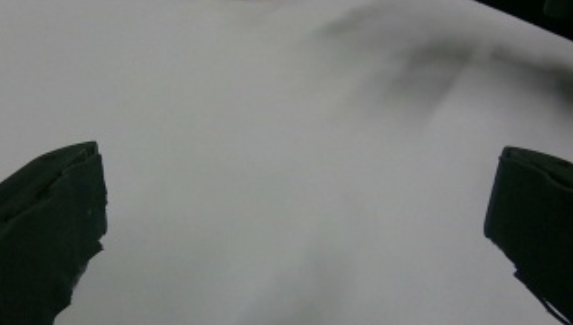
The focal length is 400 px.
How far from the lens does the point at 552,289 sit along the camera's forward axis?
68mm

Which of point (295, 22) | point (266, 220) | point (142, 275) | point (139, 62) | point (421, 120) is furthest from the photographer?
point (295, 22)

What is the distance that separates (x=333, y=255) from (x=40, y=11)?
0.27m

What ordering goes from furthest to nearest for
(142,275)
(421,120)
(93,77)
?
(421,120)
(93,77)
(142,275)

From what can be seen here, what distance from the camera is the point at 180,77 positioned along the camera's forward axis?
0.25m

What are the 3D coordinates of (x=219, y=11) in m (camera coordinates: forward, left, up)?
(0.331, 0.058, 0.130)

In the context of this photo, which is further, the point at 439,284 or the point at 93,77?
the point at 93,77

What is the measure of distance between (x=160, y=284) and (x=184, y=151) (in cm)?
7.6

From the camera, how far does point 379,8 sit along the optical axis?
1.359 ft

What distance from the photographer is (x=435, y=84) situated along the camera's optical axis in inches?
12.89

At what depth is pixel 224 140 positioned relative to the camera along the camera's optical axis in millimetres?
223

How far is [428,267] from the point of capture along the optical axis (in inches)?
7.75

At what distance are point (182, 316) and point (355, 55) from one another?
25.3 cm

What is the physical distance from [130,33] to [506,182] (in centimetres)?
27.2

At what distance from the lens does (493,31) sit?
44.3 centimetres

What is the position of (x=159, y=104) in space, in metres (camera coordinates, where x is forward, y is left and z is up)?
(0.231, 0.076, 0.035)

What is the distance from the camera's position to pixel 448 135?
0.919ft

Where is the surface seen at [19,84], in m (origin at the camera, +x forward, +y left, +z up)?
(0.214, 0.154, 0.045)

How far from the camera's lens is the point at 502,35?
0.44 m

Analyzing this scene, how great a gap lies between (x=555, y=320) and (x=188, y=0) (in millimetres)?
330

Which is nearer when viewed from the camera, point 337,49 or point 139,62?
point 139,62

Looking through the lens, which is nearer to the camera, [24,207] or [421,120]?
[24,207]

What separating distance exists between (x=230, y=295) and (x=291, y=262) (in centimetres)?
3.2
